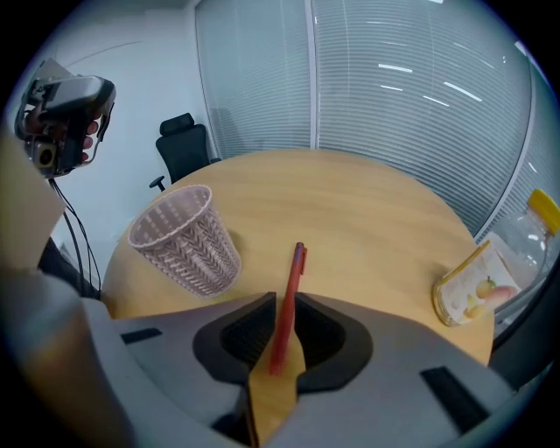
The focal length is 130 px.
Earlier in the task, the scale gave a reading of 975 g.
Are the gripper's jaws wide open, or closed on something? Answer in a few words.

Closed on something

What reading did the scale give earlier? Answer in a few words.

975 g

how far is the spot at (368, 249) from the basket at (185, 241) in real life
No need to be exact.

20 cm.

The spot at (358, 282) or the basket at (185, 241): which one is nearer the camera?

The basket at (185, 241).

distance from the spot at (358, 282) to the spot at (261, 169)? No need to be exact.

42 cm.

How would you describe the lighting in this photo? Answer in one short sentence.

The scene is brightly and fairly evenly lit.

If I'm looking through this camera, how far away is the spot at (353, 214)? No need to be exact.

22 cm.

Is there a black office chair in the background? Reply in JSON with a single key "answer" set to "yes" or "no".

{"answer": "yes"}

